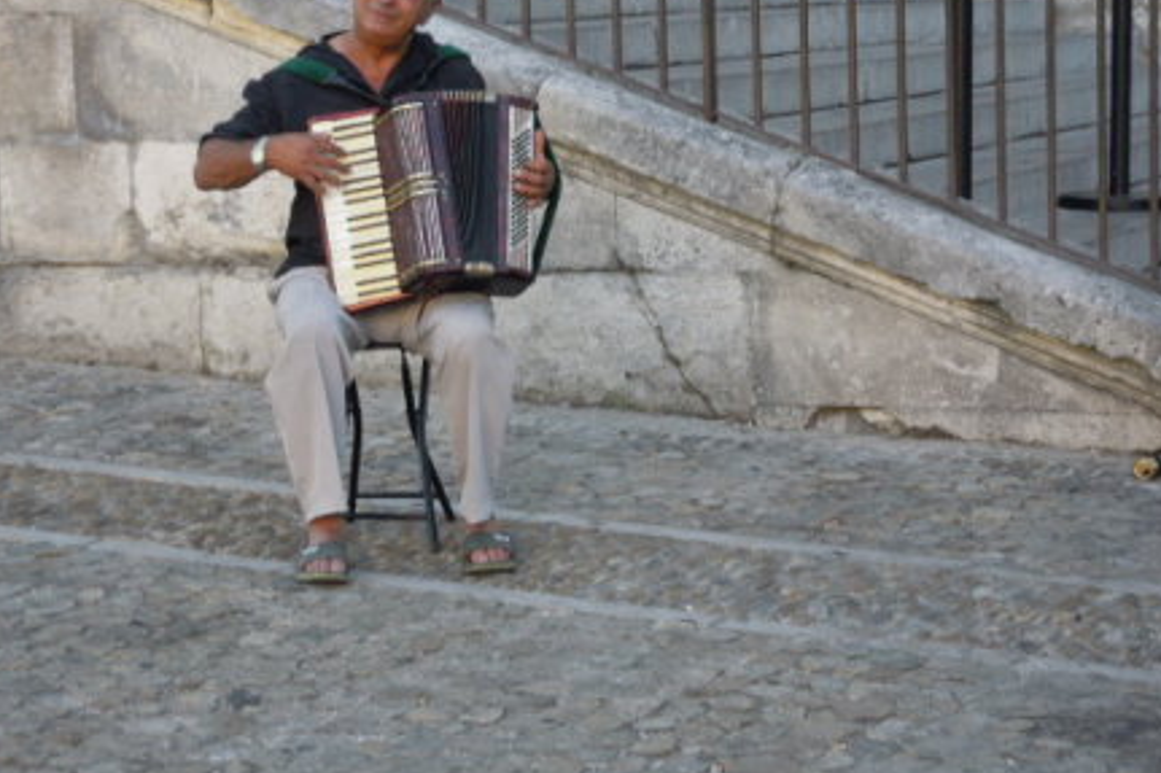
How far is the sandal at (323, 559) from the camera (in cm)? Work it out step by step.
Endpoints: (296, 567), (350, 567)
True size ~ 10.8 cm
Size in pixels = 350 - 296 = 54 px
Focal length ~ 3380 px
Depth = focal length * true size / size in pixels = 3380 * 10.8 / 54 = 676.0 cm
